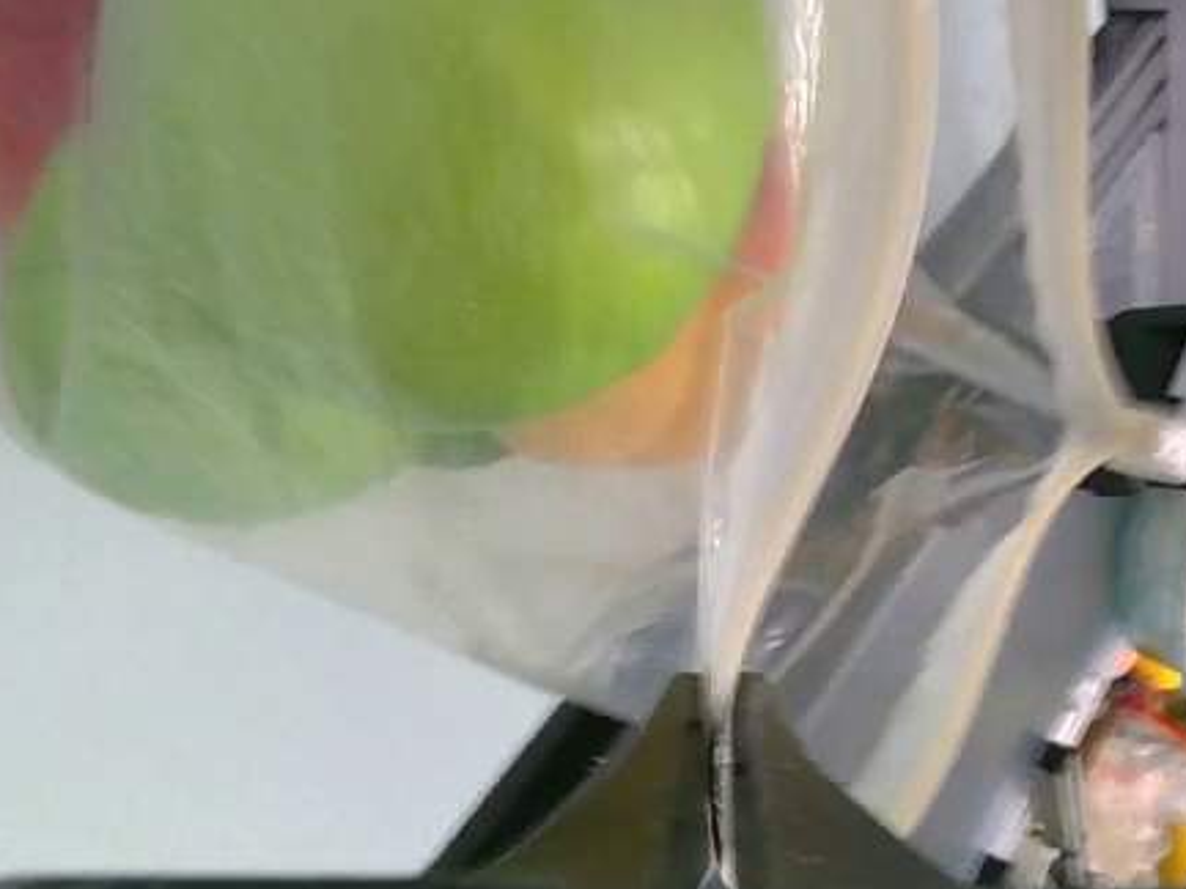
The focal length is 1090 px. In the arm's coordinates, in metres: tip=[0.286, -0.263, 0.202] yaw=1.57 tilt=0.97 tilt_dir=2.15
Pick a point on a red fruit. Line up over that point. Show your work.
Red fruit: at (1, 75)
Going straight down, the gripper lands at: (113, 429)
Offset right in the image ~ -0.009 m
Offset up in the image ~ 0.079 m
Image right, in the arm's axes = (cos(yaw), sin(yaw)) = (cos(1.57), sin(1.57)) = (0.001, 1.000)
Image up, in the arm's axes = (-sin(yaw), cos(yaw)) = (-1.000, 0.001)
Move = offset right * image right + offset up * image up = -0.009 * (0.001, 1.000) + 0.079 * (-1.000, 0.001) = (-0.079, -0.009) m
Target = tip + move = (0.286, -0.263) + (-0.079, -0.009) = (0.207, -0.272) m
Length of the move = sqrt((-0.079)**2 + (-0.009)**2) = 0.080 m
Lined up before moving (within 0.02 m)? 0.080 >= 0.02, so no
